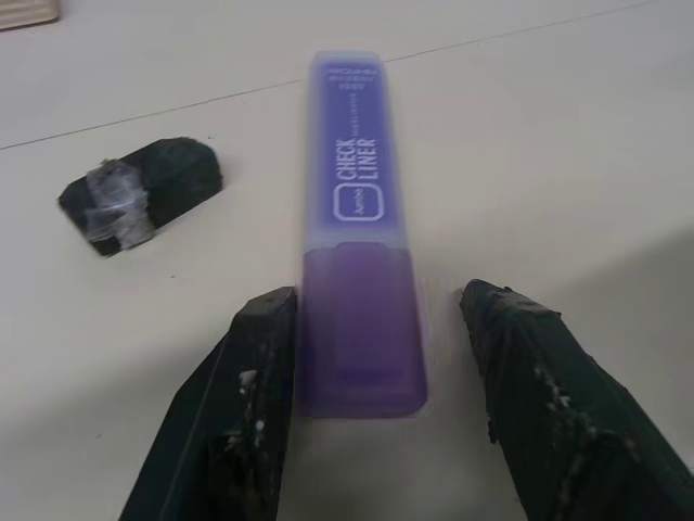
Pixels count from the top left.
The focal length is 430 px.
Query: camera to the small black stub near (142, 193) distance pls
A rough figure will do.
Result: 11 centimetres from the camera.
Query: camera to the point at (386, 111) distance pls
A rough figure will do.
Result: 13 centimetres from the camera.
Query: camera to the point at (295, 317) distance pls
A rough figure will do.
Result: 10 centimetres from the camera.
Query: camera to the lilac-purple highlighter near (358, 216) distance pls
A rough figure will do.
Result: 10 centimetres from the camera.
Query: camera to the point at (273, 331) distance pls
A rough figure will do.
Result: 8 centimetres from the camera.
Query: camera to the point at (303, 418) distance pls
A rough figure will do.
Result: 9 centimetres from the camera.
